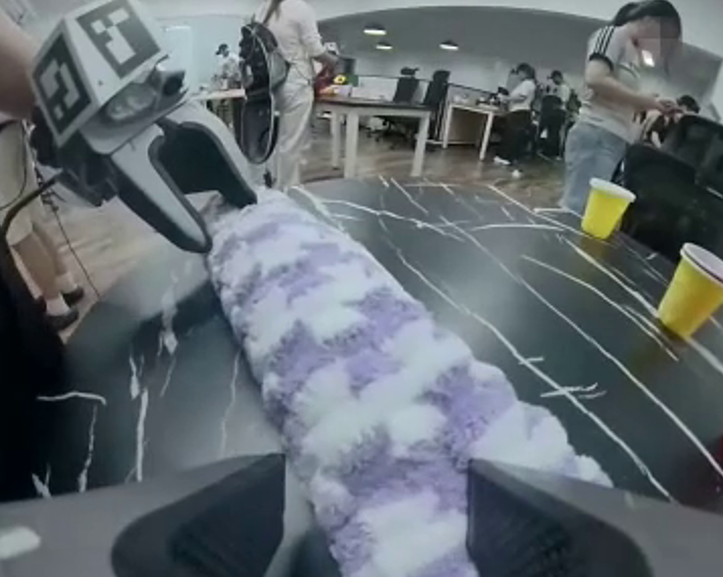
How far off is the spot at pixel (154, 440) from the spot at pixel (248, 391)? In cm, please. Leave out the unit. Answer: 6.2
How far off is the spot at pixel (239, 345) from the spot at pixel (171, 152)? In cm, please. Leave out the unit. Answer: 17.5
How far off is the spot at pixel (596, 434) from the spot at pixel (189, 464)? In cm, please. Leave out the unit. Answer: 24.4
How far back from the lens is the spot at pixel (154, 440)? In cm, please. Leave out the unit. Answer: 14.5
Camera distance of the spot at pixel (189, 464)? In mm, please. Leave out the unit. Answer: 136
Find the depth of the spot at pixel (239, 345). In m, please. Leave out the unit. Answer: 0.199
